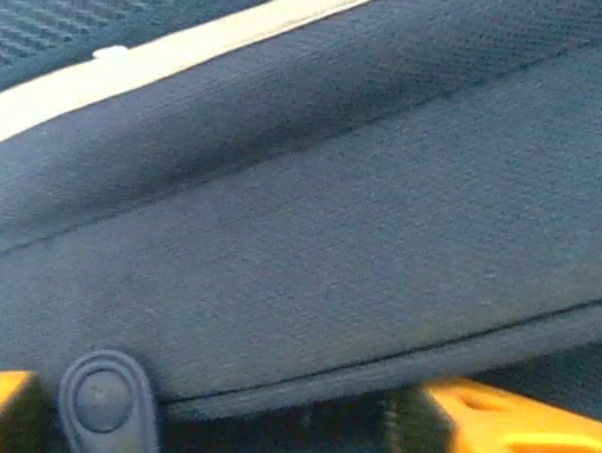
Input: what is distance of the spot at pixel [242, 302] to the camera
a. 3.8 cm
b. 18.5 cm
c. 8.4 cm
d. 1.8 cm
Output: c
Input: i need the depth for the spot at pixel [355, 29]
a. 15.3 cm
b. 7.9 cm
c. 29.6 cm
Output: b
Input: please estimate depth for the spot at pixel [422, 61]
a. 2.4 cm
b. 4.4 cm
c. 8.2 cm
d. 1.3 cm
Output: c
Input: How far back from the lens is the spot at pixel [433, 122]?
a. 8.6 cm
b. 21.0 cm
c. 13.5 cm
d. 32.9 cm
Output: a
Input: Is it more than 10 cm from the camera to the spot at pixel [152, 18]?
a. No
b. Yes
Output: a
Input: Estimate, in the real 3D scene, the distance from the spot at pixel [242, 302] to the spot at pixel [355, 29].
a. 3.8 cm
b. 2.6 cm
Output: a
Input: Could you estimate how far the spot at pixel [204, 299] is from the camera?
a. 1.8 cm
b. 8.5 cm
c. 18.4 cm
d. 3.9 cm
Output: b
